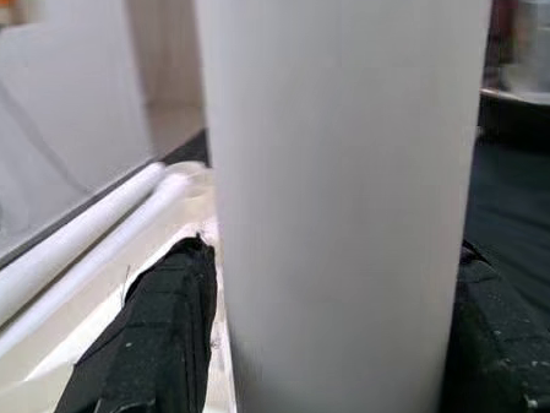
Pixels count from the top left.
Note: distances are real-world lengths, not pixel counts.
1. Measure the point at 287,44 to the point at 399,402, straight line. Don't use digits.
five centimetres
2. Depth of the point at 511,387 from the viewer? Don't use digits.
six centimetres
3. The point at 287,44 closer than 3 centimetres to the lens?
nope
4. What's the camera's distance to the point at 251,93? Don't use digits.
six centimetres
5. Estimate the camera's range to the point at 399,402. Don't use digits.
seven centimetres
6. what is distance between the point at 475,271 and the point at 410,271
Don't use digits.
two centimetres
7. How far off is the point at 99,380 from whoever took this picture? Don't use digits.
six centimetres
